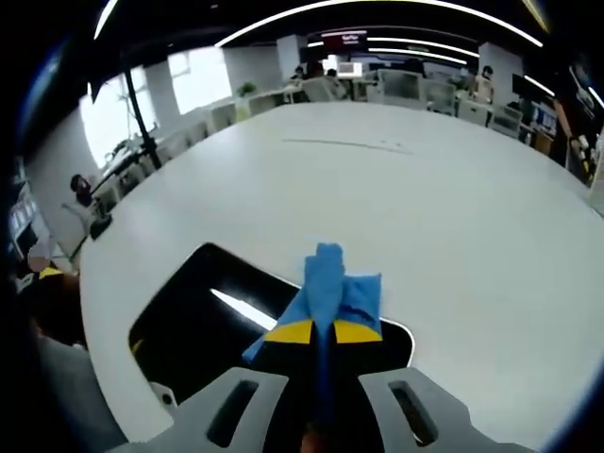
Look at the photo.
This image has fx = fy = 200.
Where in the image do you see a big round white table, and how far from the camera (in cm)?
[453, 198], 22 centimetres
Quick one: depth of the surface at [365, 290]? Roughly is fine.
13 centimetres
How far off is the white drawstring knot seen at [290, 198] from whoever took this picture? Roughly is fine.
no white drawstring knot visible
